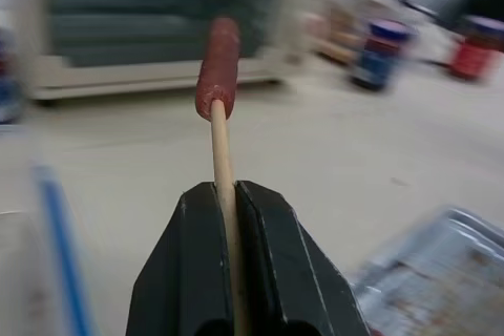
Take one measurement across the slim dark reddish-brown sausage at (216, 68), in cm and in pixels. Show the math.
True size ≈ 1.3 cm
Endpoints: (201, 67), (237, 70)
Apparent size = √((237 - 201)² + (70 - 67)²) = 36 px
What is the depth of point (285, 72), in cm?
46.5
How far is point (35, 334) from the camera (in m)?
0.22
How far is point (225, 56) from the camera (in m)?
0.14
